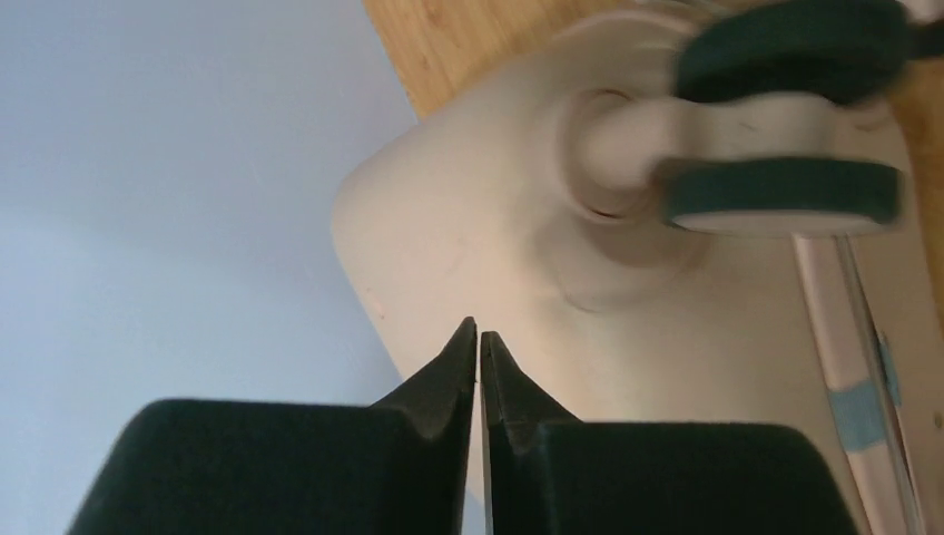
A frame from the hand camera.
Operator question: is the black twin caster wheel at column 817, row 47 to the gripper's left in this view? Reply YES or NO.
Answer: NO
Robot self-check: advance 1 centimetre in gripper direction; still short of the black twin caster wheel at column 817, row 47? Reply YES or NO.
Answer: YES
